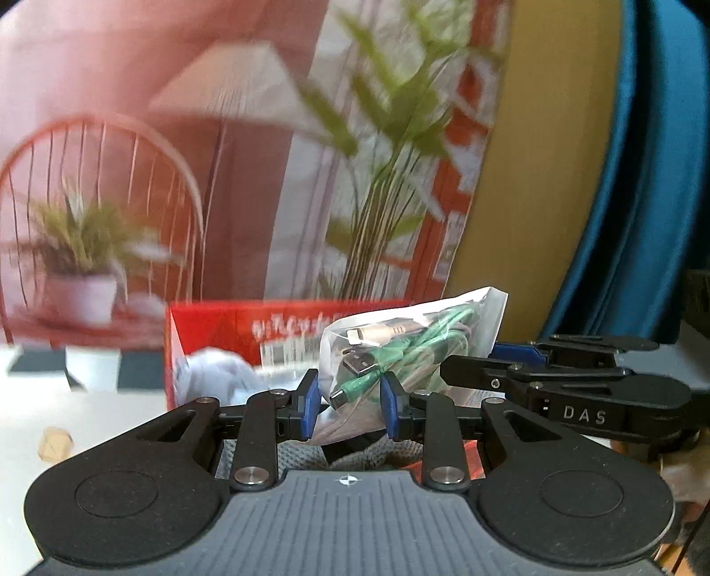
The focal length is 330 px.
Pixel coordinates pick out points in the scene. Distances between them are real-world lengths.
[request] Could you work out the distance between point (247, 87) and point (247, 419)?
[reply] About 0.460 meters
[request] At what distance from the camera does point (459, 416) appear?
[reply] About 0.090 meters
[request] From this vantage point, how far off is point (465, 147)?
[reply] About 0.560 meters
[request] in the picture how much farther away point (526, 291) is than point (299, 267)
[reply] About 0.103 meters
[request] What's farther from the viewpoint: point (247, 419) or point (109, 387)?
[reply] Point (109, 387)
[request] Find the depth of point (247, 87).
[reply] About 0.384 meters
[request] Point (109, 387) to point (465, 147), how far?
[reply] About 0.690 meters
